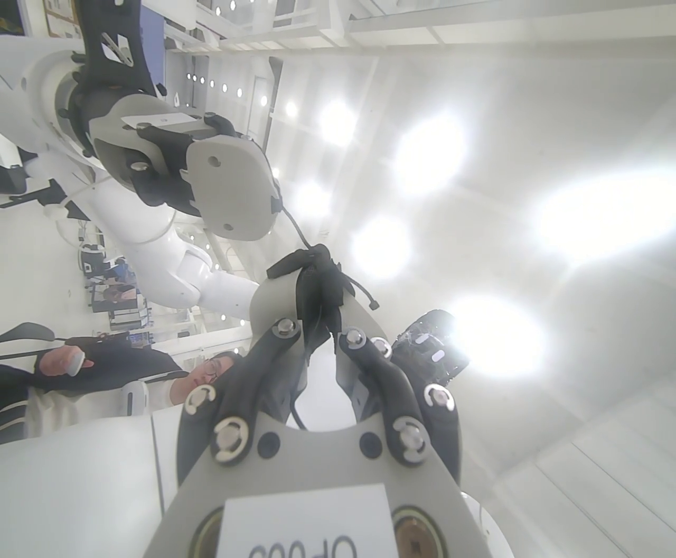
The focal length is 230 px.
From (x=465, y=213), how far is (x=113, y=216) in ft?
14.563

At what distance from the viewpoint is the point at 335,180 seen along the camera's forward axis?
498.4 centimetres

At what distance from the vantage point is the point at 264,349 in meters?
0.087

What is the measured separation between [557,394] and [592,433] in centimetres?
58.0

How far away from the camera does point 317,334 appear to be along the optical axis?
12.0cm

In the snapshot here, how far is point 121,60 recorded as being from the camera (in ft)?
0.498

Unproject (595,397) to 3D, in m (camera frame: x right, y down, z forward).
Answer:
(4.000, 1.774, 3.484)

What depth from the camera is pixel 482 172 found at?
359.3 centimetres

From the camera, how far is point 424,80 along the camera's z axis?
3.869 metres

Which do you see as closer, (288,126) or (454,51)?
(454,51)

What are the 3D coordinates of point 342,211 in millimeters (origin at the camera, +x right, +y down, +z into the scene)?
(368, -1396, 5001)

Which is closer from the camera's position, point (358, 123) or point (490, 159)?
point (490, 159)

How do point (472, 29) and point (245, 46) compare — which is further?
point (245, 46)

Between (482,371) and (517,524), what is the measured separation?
2418mm

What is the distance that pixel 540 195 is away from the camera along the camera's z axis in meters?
3.296

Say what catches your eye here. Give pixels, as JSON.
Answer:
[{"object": "zip tie", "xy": [362, 287]}, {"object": "black strand", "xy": [294, 227]}]

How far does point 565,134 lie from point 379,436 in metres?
4.700

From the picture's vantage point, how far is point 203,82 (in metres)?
6.802
